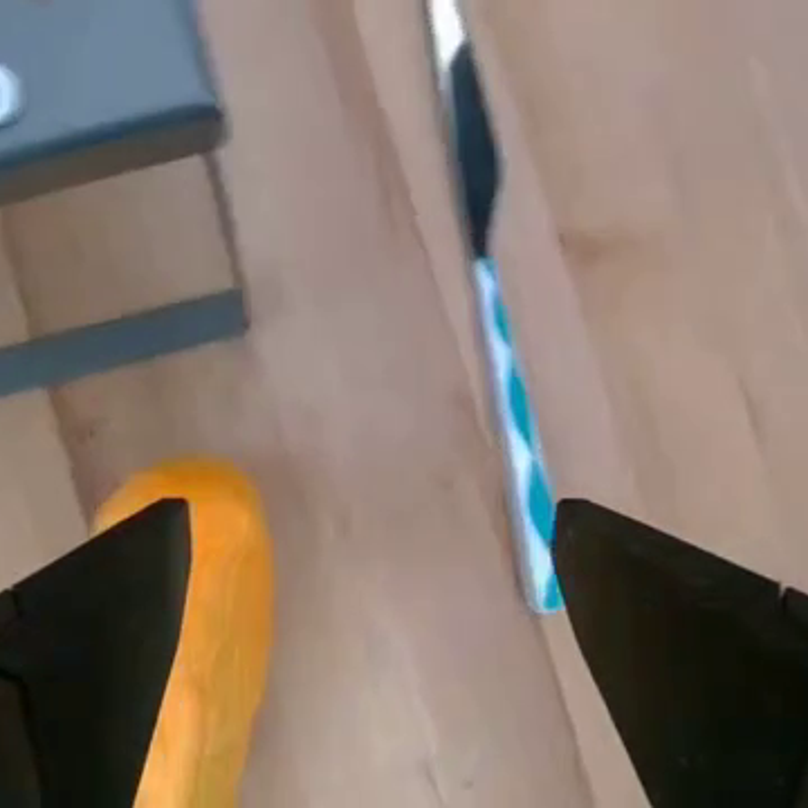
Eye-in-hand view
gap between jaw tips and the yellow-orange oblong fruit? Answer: approx. 12.1 centimetres
